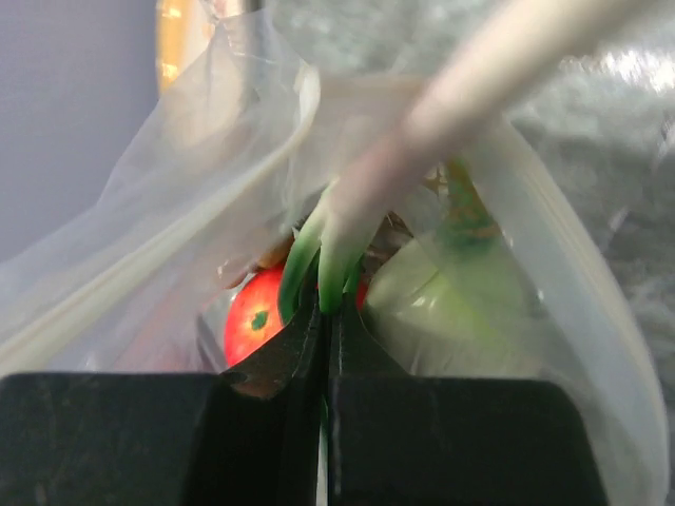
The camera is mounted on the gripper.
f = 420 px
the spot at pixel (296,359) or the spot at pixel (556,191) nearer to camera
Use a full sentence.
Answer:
Between the spot at pixel (296,359) and the spot at pixel (556,191), the one that comes first in depth is the spot at pixel (296,359).
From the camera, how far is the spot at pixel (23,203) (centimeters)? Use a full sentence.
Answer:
The camera is separated from the spot at pixel (23,203) by 50.6 centimeters.
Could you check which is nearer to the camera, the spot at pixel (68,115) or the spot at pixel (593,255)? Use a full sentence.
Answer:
When the spot at pixel (68,115) and the spot at pixel (593,255) are compared by distance to the camera, the closer is the spot at pixel (593,255).
